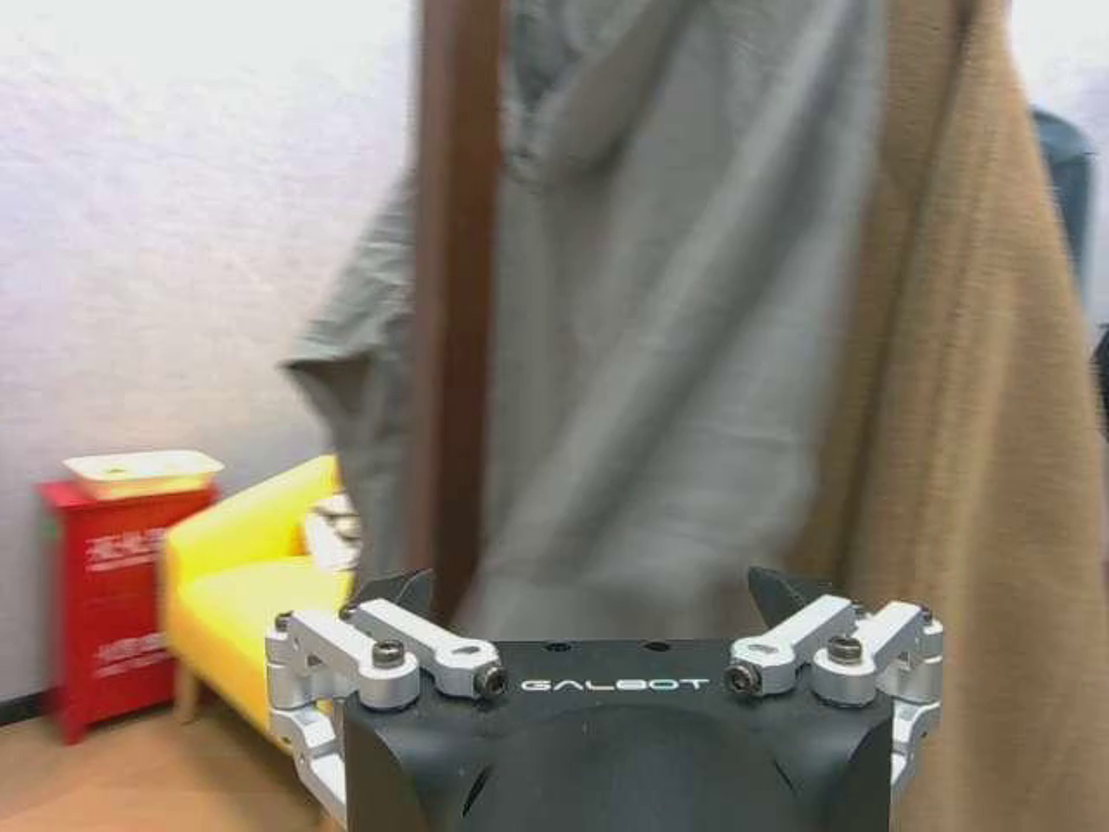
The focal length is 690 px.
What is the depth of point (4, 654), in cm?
165.3
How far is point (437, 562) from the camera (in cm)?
33.7
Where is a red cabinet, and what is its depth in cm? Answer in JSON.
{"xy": [103, 605], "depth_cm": 159.2}
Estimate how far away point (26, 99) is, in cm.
149.9
